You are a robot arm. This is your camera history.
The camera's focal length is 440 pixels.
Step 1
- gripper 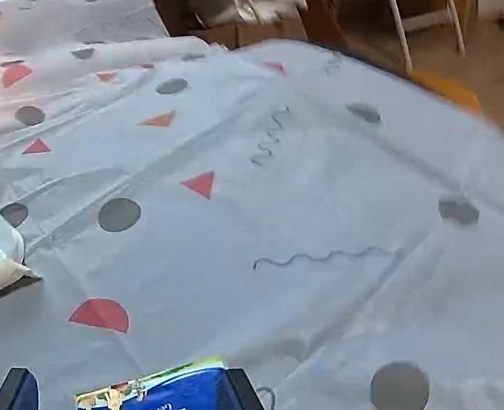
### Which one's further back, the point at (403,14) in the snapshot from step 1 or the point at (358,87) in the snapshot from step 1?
That's the point at (403,14) in the snapshot from step 1.

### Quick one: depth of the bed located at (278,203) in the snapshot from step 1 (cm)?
Roughly 29.9 centimeters from the viewpoint.

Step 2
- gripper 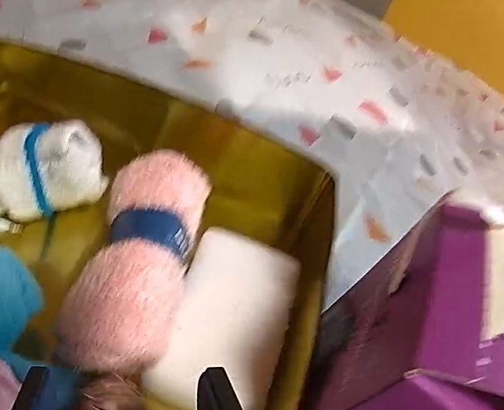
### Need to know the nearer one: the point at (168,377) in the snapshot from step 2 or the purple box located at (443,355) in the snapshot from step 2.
the purple box located at (443,355) in the snapshot from step 2

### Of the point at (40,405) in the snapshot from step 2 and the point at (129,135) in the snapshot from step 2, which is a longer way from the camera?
The point at (129,135) in the snapshot from step 2 is the farther one.

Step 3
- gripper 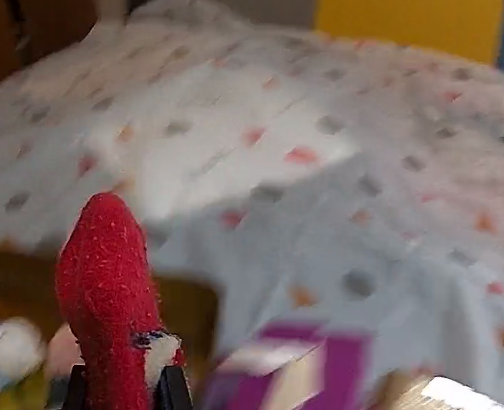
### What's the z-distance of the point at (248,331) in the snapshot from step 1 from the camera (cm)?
Roughly 23.3 centimeters.

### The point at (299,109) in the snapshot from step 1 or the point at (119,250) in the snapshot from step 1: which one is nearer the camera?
The closer one is the point at (119,250) in the snapshot from step 1.

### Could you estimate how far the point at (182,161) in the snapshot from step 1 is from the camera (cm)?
About 33.8 centimeters.

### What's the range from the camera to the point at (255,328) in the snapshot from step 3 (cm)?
The camera is 35.5 centimeters from the point at (255,328) in the snapshot from step 3.

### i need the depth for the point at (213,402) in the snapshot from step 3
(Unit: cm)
About 18.4 centimeters.

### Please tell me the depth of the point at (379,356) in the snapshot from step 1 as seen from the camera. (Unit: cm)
21.6 centimeters, roughly.

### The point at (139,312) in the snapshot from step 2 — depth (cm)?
Approximately 16.7 centimeters.

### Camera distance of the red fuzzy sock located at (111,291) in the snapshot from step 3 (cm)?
Somewhere near 10.2 centimeters.

